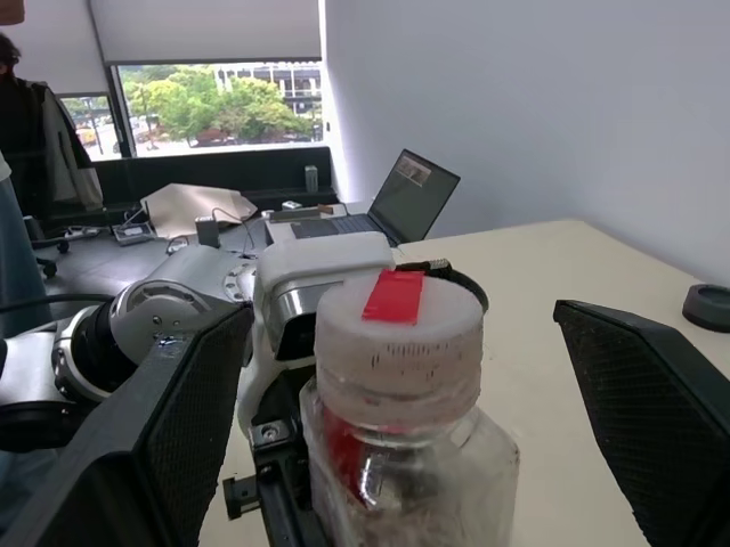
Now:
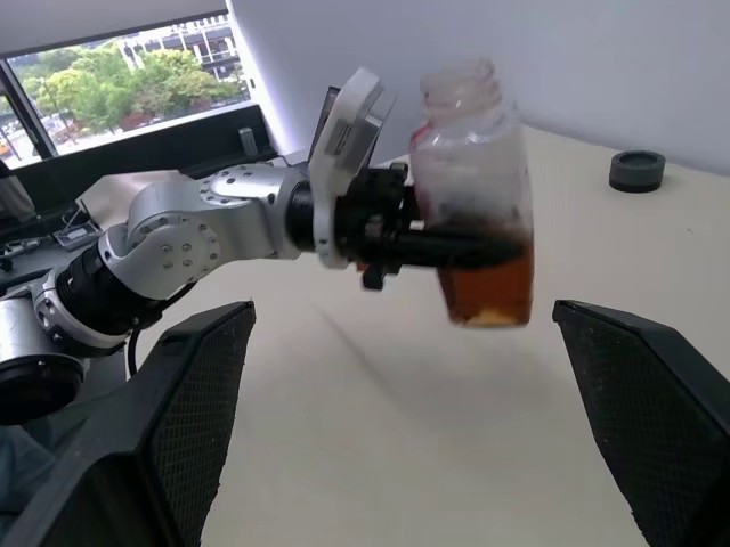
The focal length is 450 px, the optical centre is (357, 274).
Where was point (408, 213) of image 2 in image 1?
moved
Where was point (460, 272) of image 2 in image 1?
moved
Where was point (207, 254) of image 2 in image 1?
moved
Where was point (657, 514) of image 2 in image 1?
on the gripper
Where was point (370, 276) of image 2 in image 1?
moved
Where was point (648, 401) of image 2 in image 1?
on the gripper
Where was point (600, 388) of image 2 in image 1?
on the gripper
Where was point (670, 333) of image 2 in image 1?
on the gripper
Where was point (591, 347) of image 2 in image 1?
on the gripper
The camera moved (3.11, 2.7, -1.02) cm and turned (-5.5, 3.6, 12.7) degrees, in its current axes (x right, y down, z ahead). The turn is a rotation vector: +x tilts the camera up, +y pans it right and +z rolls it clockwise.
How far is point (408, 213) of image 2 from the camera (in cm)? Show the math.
Same point in image 1: it moved, so can't triangulate
Depth by eye: about 26.5 cm
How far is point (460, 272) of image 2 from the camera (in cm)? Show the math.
Same point in image 1: it moved, so can't triangulate
Depth by eye: about 26.1 cm
